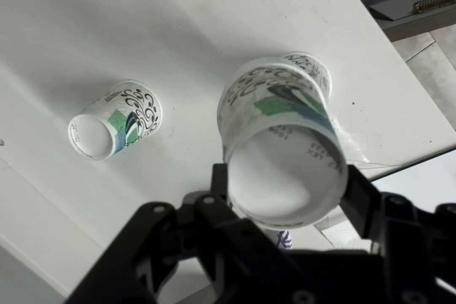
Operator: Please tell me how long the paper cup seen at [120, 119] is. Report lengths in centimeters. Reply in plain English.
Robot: The estimate for the length of the paper cup seen at [120, 119] is 12.9 cm.
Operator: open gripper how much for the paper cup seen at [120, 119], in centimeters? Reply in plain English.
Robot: The real width of the paper cup seen at [120, 119] is roughly 6.8 cm.
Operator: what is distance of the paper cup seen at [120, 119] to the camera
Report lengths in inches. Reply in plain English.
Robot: The z-distance from the camera to the paper cup seen at [120, 119] is 14.6 in.
